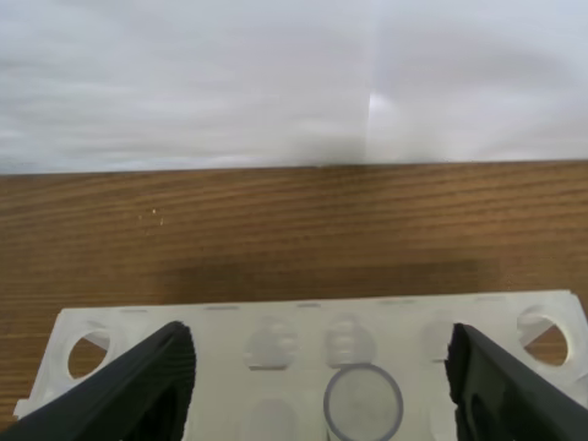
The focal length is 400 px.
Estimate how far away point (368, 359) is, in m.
0.133
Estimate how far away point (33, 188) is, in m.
0.300
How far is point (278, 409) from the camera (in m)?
0.128
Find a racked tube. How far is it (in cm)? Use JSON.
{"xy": [360, 401], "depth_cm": 12.6}
